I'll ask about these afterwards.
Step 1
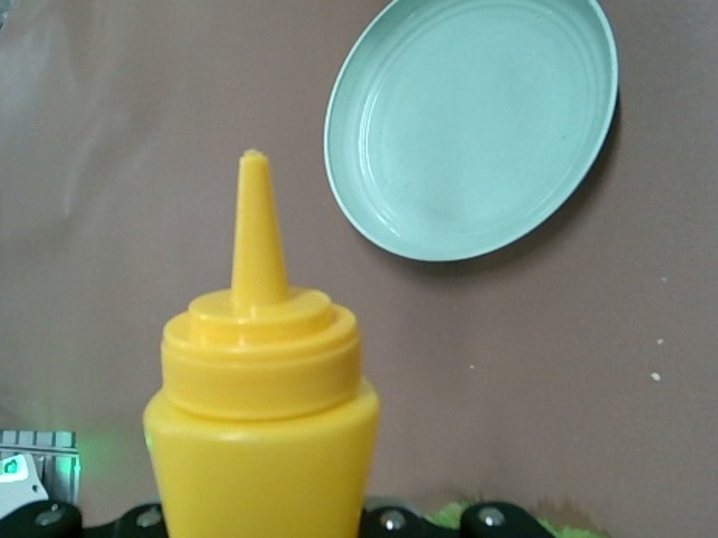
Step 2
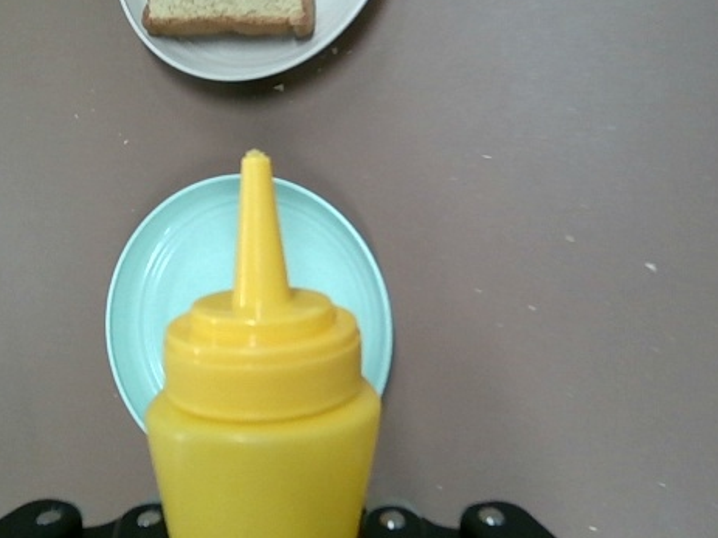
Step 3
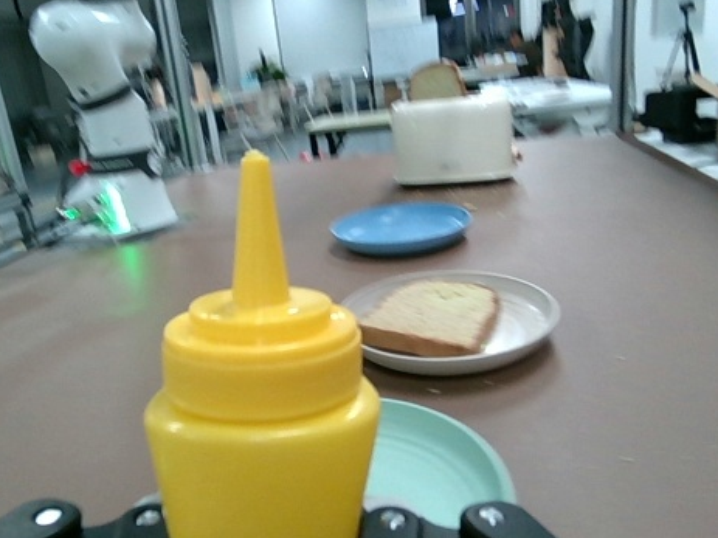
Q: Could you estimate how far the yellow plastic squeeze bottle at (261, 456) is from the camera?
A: 9.3 cm
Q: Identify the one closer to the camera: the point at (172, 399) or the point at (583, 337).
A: the point at (172, 399)
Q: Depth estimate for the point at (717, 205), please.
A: 87.6 cm
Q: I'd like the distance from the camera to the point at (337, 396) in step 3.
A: 9.9 cm
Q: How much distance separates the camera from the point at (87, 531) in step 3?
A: 10.9 cm
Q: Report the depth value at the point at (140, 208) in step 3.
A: 106.0 cm
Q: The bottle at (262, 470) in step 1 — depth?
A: 9.0 cm
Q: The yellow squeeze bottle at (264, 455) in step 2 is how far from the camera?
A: 8.9 cm
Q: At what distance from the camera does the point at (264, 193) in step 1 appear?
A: 10.0 cm
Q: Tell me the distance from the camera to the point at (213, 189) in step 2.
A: 38.9 cm
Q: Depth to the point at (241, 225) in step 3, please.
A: 10.2 cm
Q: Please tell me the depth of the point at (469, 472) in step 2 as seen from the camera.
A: 37.5 cm
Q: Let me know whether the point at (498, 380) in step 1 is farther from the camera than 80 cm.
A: no
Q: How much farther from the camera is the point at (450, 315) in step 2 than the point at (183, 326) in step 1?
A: 27.7 cm
